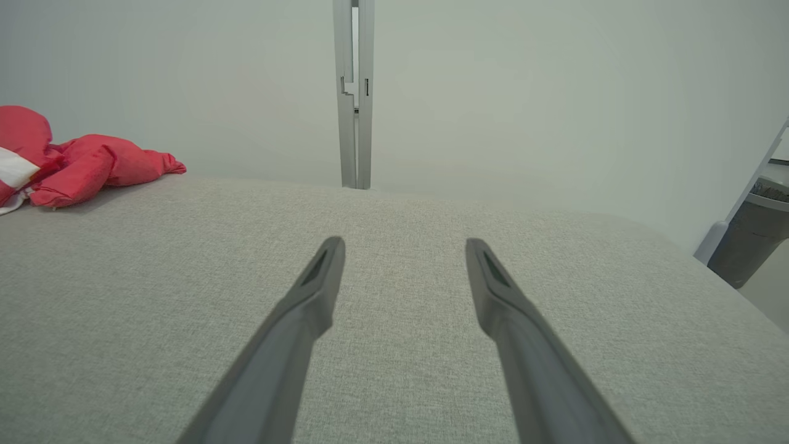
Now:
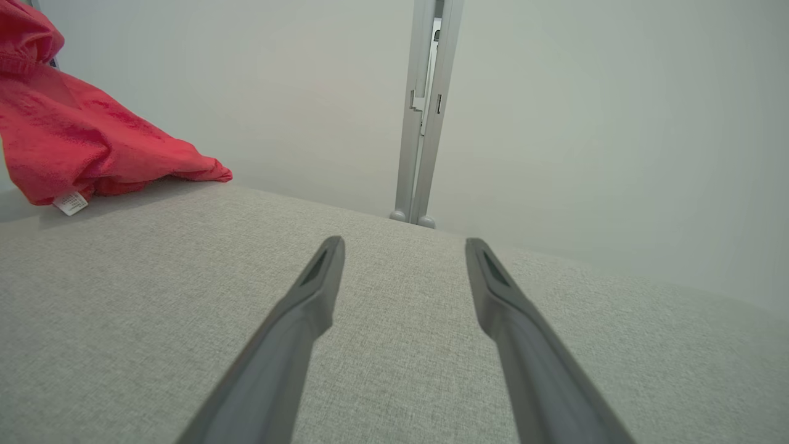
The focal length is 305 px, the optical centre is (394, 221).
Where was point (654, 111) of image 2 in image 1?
[538, 78]
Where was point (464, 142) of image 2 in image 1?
[393, 117]
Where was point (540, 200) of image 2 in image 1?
[462, 160]
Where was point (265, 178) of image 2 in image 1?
[216, 170]
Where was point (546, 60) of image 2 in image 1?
[449, 42]
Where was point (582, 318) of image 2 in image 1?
[473, 227]
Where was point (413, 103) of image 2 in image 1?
[344, 88]
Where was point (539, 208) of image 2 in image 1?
[461, 167]
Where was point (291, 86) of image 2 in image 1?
[230, 81]
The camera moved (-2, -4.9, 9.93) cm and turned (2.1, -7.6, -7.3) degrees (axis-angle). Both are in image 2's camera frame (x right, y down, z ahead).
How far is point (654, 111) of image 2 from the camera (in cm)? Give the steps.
Match in image 1: (538, 78)
Lens distortion: too large to triangulate
Depth ≈ 50.4 cm
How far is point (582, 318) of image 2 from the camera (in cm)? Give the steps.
Match in image 1: (473, 227)
Lens distortion: small
Without the rotation = (473, 227) rotated by (-2.1, 7.6, 7.3) degrees = (516, 252)
Shift in x = 516 − 582 = -66 px
Pixels from centre = 516 − 394 = 122 px
Depth = (focal length × move right − pixels from centre × move ahead) ÷ shift = (305 × (-2) − 122 × 9.93) ÷ (-66) = (-610 − 1211.46) ÷ (-66) = -1821.46 ÷ (-66) = 27.6 cm
